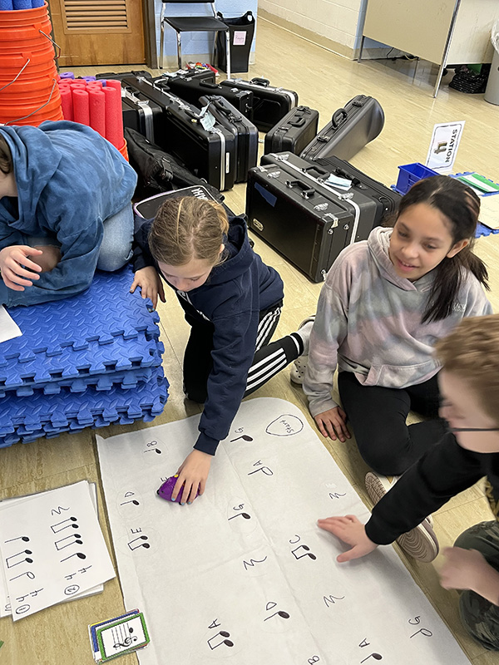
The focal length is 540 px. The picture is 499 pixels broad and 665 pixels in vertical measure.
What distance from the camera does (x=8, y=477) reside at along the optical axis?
4.00 feet

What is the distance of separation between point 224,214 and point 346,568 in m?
0.76

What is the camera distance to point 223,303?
3.75 ft

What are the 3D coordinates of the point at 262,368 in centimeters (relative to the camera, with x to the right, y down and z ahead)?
(3, 9, 142)

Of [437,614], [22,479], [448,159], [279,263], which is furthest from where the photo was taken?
[448,159]

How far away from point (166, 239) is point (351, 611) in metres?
0.78

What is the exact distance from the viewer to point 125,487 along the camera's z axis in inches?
47.3

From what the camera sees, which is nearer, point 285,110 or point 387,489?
point 387,489

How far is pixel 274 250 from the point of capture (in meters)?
2.14

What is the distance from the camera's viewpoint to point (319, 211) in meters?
1.87

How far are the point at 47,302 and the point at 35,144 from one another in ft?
1.13

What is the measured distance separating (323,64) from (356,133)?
2207 millimetres

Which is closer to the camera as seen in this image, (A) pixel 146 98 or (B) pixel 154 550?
(B) pixel 154 550

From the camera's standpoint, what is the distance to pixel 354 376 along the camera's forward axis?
1.39 metres

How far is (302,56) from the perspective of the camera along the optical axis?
15.4 feet

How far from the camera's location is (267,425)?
1385 mm

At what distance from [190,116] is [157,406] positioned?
169 cm

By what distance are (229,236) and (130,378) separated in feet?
1.24

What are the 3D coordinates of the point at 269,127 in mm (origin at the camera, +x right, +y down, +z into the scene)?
(113, -1184, 3127)

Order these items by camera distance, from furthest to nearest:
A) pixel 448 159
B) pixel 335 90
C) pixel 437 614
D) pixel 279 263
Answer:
pixel 335 90, pixel 448 159, pixel 279 263, pixel 437 614

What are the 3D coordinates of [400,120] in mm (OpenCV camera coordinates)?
(970, -1365, 3479)

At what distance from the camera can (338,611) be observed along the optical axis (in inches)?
40.0

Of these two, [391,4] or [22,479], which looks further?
[391,4]
